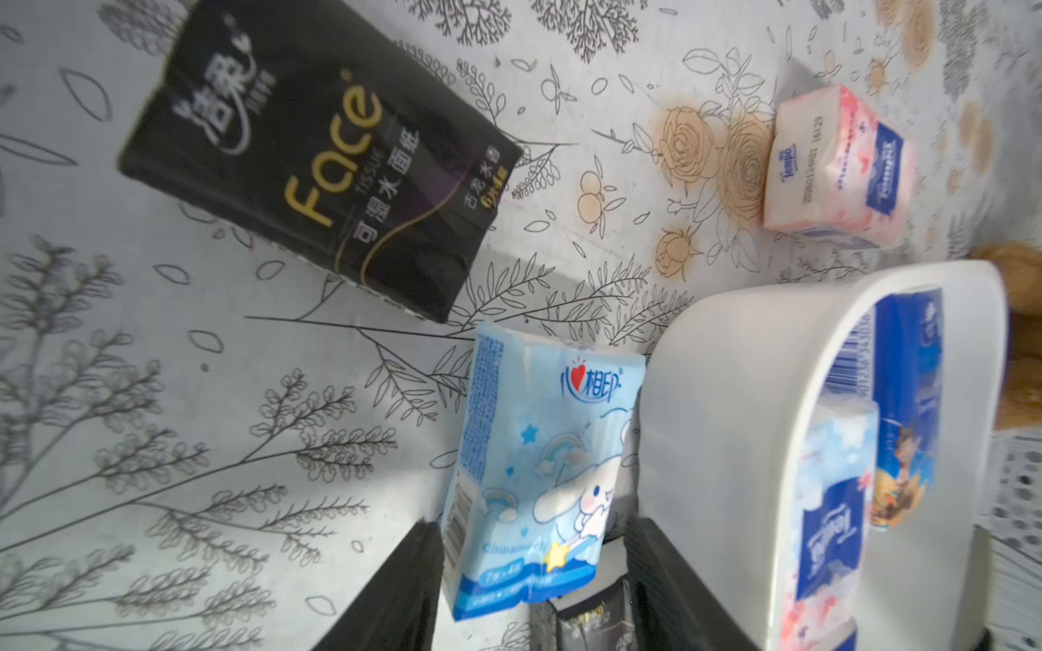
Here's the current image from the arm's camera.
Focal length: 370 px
<question>the light blue packet at [547, 461] broader than 1.2 inches
True or false?</question>
<answer>True</answer>
<question>Tell me how long the light blue packet at [547, 461] is, end to end. [inches]</question>
<answer>Maybe 2.8 inches.</answer>
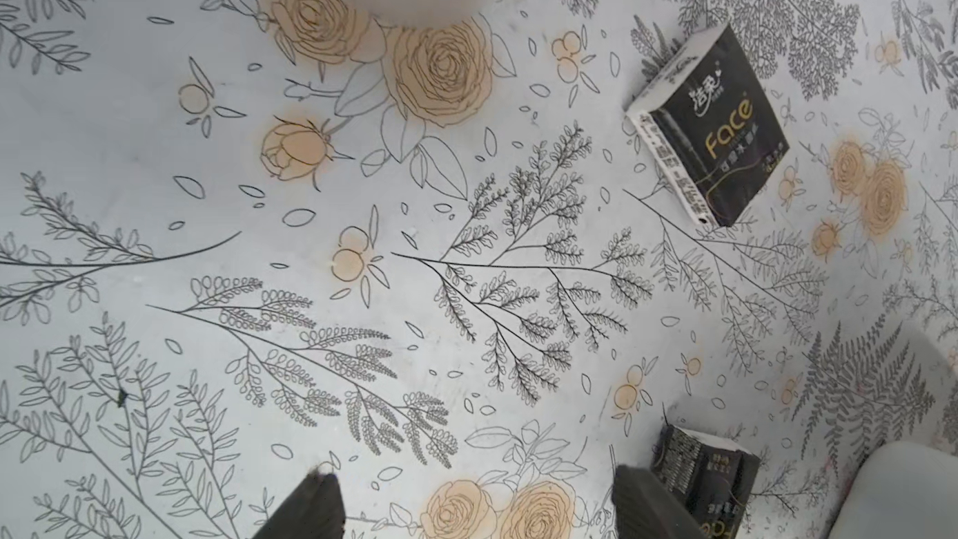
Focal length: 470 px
<question>the angled packet at [710, 124] broader than 4.3 inches
True or false?</question>
<answer>False</answer>
